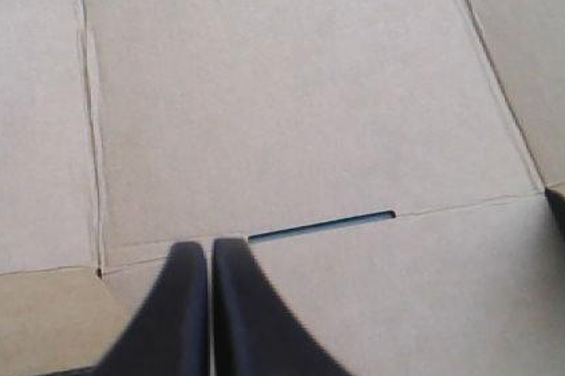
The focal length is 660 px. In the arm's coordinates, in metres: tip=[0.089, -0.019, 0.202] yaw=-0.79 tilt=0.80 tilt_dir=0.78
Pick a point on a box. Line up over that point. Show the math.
Box: pixel (125, 42)
Spot straight below the gripper: (207, 354)
Gap right in the picture ~ -0.034 m
Gap up in the picture ~ 0.131 m
Picture right, in the arm's axes = (cos(yaw), sin(yaw)) = (cos(-0.79), sin(-0.79)) = (0.704, -0.710)
Picture up, in the arm's axes = (-sin(yaw), cos(yaw)) = (0.710, 0.704)
Move = gap right * picture right + gap up * picture up = -0.034 * (0.704, -0.710) + 0.131 * (0.710, 0.704) = (0.069, 0.116) m
Target = tip + move = (0.089, -0.019) + (0.069, 0.116) = (0.158, 0.097) m
Length of the move = sqrt(0.069**2 + 0.116**2) = 0.135 m
Lined up before moving (within 0.02 m)? 0.135 >= 0.02, so no
